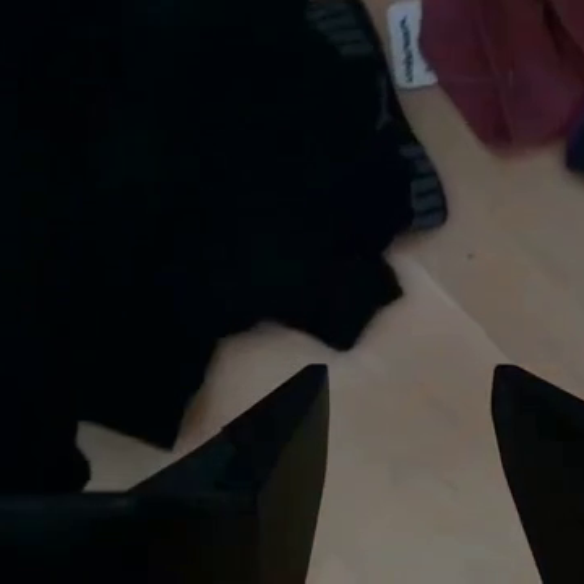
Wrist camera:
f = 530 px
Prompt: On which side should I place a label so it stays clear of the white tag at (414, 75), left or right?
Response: left

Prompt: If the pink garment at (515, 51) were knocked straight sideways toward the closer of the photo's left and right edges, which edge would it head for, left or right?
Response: right

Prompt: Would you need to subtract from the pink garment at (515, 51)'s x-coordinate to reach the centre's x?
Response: yes

